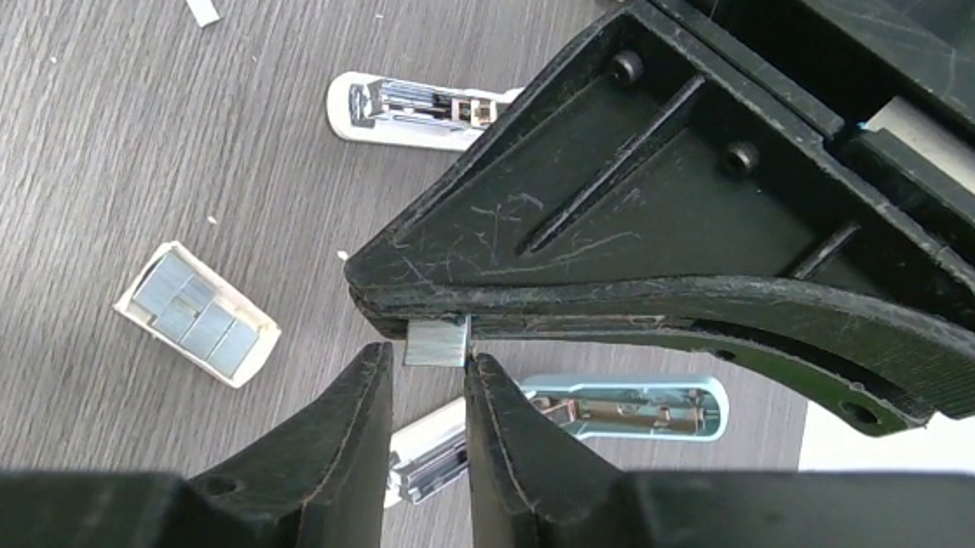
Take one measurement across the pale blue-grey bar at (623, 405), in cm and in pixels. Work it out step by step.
True size ~ 2.7 cm
Opposite edges: (623, 382), (623, 436)
Size in pixels = 436 - 382 = 54 px
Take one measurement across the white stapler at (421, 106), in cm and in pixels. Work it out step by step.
True size ~ 2.9 cm
Opposite edges: (418, 146), (424, 84)
Size in pixels = sqrt((424 - 418)**2 + (146 - 84)**2) = 62 px
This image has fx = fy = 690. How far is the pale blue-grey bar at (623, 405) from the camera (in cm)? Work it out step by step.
Depth = focal length * true size / size in pixels = 690 * 2.7 / 54 = 34.5 cm
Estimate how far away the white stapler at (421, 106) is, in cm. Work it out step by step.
Depth = focal length * true size / size in pixels = 690 * 2.9 / 62 = 32.3 cm
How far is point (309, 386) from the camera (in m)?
0.303
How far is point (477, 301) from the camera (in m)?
0.134
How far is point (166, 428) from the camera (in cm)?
26.4
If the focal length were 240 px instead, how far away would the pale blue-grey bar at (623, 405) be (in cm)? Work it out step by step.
Depth = focal length * true size / size in pixels = 240 * 2.7 / 54 = 12.0 cm
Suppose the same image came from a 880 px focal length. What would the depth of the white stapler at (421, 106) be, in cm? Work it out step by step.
Depth = focal length * true size / size in pixels = 880 * 2.9 / 62 = 41.2 cm
